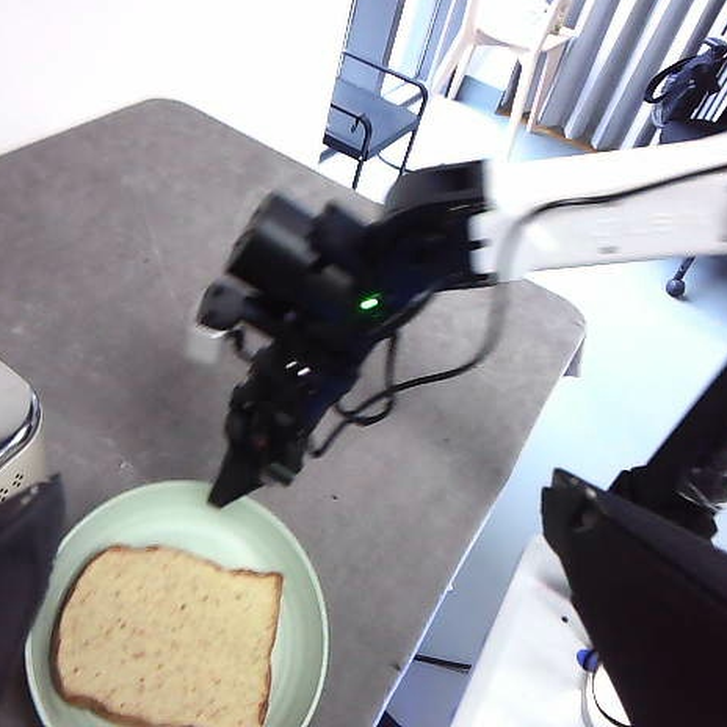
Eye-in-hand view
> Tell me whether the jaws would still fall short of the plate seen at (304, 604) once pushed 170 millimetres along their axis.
yes
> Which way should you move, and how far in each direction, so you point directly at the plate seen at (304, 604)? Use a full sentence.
The alignment correction needed for the plate seen at (304, 604) in the gripper frame is 2 millimetres to the left and 295 millimetres down.
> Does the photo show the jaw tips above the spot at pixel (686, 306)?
No.
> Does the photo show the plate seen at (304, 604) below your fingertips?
Yes.
